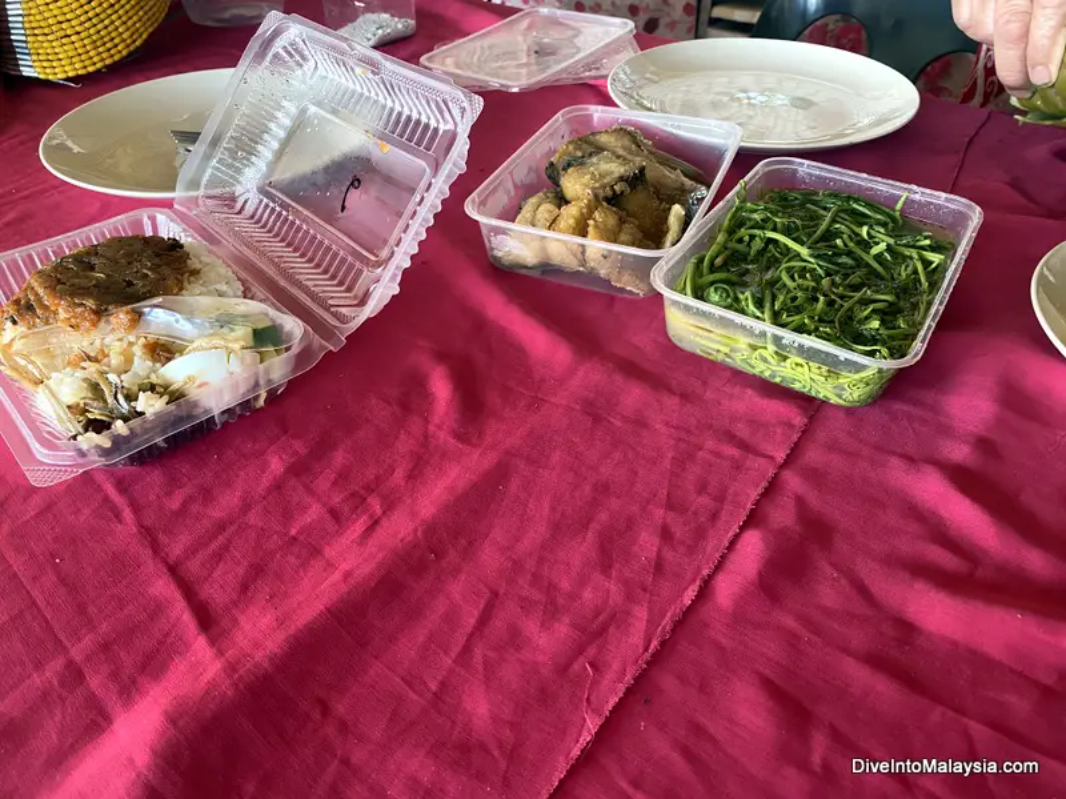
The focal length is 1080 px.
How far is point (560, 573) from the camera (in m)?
0.490
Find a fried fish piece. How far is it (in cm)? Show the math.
Location: (650, 159)
Endpoints: (589, 133), (701, 199)
Size in the image = √((701 − 589)² + (199 − 133)²) = 130 px
Real size ≈ 7.8 cm
Distance from the camera = focal length × real size ÷ size in the image = 1080 × 7.8 ÷ 130 = 64.8 cm
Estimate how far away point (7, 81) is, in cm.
84.9
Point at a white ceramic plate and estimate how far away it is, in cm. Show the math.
Location: (770, 92)
Endpoints: (610, 73), (917, 108)
Size in the image = √((917 − 610)² + (108 − 73)²) = 309 px
Real size ≈ 22.2 cm
Distance from the camera = focal length × real size ÷ size in the image = 1080 × 22.2 ÷ 309 = 77.6 cm
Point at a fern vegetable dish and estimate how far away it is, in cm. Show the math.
Location: (817, 285)
Endpoints: (676, 288), (940, 285)
Size in the image = √((940 − 676)² + (288 − 285)²) = 264 px
Real size ≈ 13.8 cm
Distance from the camera = focal length × real size ÷ size in the image = 1080 × 13.8 ÷ 264 = 56.5 cm
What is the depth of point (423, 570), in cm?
49.5
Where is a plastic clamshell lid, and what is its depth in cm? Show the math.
Location: (325, 167)
Endpoints: (312, 326), (341, 36)
Size in the image = √((341 − 312)² + (326 − 36)²) = 291 px
Real size ≈ 18.0 cm
Distance from the camera = focal length × real size ÷ size in the image = 1080 × 18.0 ÷ 291 = 66.8 cm
